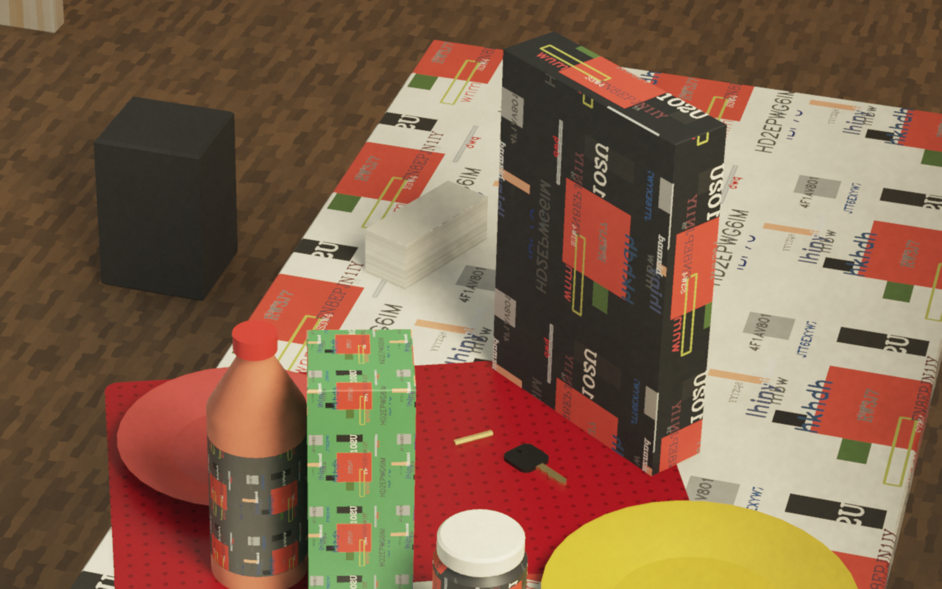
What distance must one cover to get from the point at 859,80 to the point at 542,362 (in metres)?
2.018

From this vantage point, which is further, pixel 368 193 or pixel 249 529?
pixel 368 193

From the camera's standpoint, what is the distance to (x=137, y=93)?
3.883 meters

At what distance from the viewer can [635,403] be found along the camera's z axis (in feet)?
6.490

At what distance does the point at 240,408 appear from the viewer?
179.2 cm

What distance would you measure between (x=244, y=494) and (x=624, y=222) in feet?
1.102

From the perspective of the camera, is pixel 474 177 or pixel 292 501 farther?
pixel 474 177

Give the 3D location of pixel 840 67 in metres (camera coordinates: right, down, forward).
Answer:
(0.548, -0.337, 4.006)

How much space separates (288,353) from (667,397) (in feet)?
1.085

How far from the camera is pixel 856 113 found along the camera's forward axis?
8.184ft

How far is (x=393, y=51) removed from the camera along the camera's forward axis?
13.179 ft

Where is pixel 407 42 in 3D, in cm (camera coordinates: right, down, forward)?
(-9.5, -37.8, 404.3)

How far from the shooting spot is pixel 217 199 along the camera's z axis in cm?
338.8

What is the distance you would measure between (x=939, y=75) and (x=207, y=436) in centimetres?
237.5

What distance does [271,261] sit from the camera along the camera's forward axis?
3.492 meters

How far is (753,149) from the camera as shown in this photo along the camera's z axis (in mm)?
2429

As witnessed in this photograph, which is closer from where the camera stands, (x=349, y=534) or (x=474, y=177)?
(x=349, y=534)
